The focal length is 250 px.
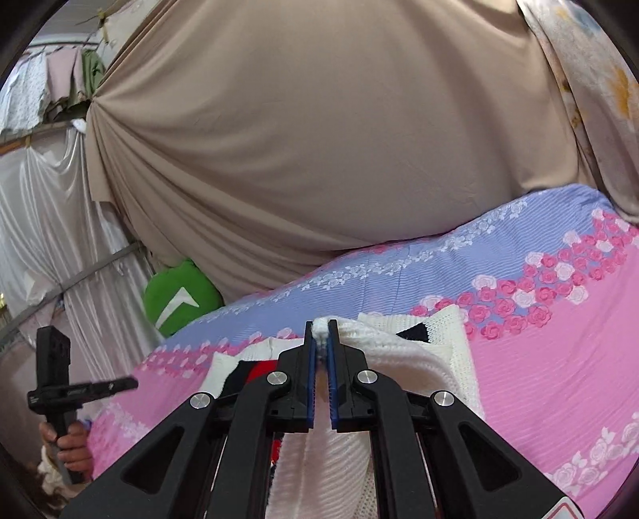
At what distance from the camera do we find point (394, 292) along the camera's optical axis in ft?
1.381

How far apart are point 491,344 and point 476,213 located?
344mm

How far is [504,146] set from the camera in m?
0.352

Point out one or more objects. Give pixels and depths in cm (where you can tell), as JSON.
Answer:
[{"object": "green cushion", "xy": [179, 298], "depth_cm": 81.4}, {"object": "beige curtain", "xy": [319, 139], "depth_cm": 47.6}, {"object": "bed cover", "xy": [559, 359]}, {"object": "sweater", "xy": [423, 359], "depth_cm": 12.3}]

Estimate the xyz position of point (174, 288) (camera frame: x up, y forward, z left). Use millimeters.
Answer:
(-81, 812, 549)

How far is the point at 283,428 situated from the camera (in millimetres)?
67

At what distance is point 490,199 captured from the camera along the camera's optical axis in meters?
0.428

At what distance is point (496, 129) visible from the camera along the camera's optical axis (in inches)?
13.49

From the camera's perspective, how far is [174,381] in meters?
0.477

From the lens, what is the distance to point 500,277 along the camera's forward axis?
0.291 m

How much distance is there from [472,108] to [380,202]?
30.0cm

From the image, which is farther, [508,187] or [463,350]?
[508,187]

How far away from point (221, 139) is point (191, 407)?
588 mm

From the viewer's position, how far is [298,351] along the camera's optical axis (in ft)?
0.328

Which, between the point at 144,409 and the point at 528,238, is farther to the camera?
the point at 144,409

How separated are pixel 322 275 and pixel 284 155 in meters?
0.287

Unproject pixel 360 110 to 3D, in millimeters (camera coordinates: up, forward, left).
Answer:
(325, 434, -83)

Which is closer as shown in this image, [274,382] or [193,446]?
[193,446]
